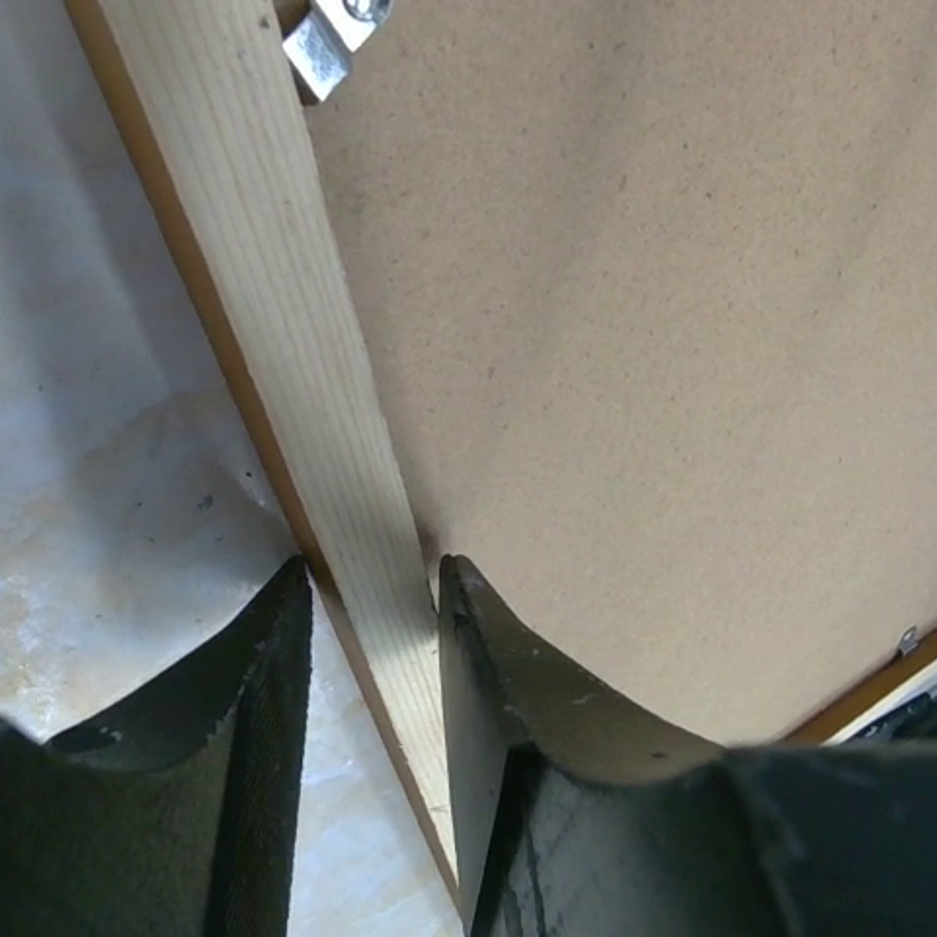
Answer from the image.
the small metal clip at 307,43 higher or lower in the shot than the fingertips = Higher.
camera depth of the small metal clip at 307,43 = 99 mm.
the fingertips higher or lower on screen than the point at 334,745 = Higher.
